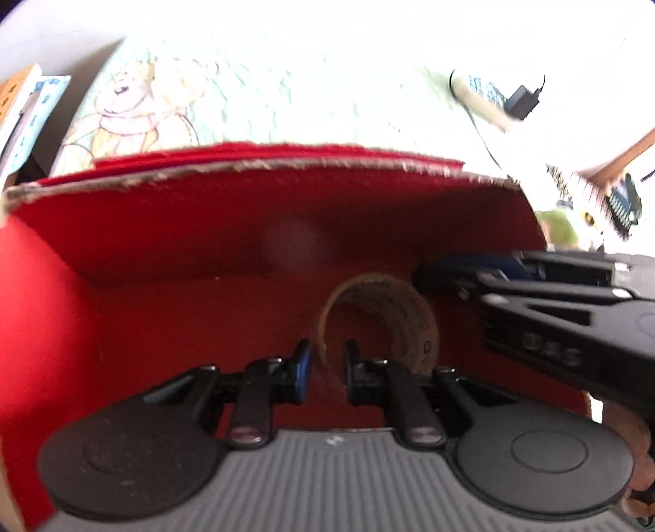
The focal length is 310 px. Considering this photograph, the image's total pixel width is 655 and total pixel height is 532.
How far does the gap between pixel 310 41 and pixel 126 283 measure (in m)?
0.444

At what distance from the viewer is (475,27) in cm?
39.4

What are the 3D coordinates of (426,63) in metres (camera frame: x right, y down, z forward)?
(0.175, -0.406, 0.475)

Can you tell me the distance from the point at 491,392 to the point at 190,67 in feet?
1.385

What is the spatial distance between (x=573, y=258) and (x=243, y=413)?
0.166 m

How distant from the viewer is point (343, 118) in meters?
0.323

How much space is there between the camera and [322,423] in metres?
0.191

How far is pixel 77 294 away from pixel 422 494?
0.670 ft

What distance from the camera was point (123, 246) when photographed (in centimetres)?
13.2

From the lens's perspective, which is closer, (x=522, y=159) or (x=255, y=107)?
(x=255, y=107)

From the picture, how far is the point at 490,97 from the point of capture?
1.456ft

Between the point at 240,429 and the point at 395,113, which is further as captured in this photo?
the point at 395,113

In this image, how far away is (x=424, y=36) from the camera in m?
0.421

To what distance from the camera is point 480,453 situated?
1.99 inches

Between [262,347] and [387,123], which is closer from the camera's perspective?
[262,347]

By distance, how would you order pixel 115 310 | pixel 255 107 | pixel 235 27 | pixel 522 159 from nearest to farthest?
pixel 115 310, pixel 255 107, pixel 235 27, pixel 522 159

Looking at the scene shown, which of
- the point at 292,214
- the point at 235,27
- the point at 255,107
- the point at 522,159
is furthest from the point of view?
the point at 522,159

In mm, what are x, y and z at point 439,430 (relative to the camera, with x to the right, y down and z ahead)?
(24, 36, 61)

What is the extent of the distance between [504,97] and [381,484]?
0.659 metres

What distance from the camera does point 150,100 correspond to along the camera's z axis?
0.247m

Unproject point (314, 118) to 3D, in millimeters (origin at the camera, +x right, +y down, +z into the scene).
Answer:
(-24, -169, 307)

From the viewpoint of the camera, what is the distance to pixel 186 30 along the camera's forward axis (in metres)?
0.315

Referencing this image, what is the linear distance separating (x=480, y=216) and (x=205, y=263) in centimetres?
19.5
